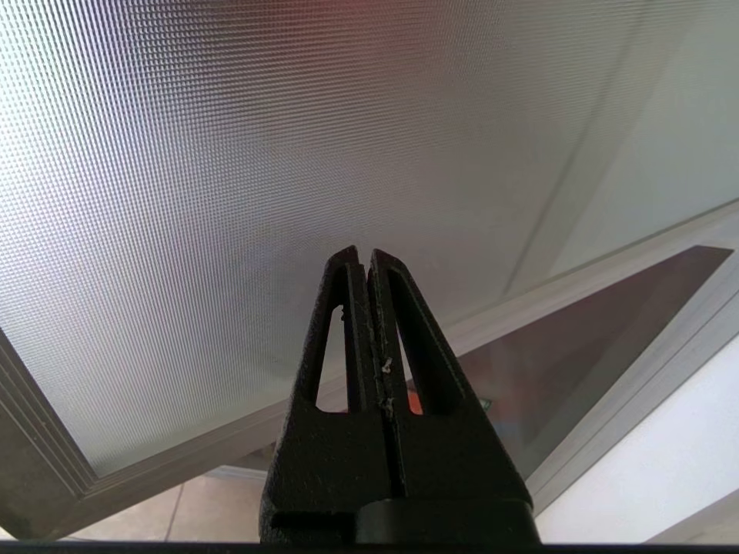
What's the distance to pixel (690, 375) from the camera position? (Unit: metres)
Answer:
0.63 metres
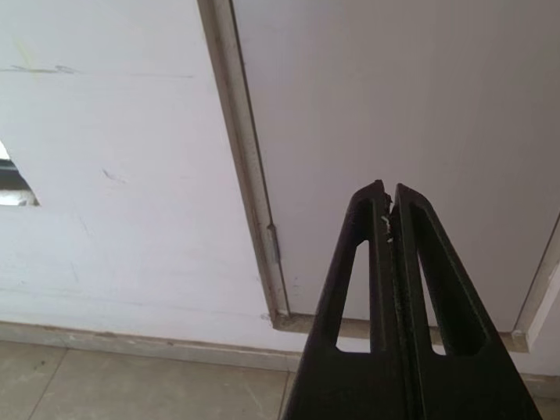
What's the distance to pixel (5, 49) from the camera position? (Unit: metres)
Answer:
0.77 metres
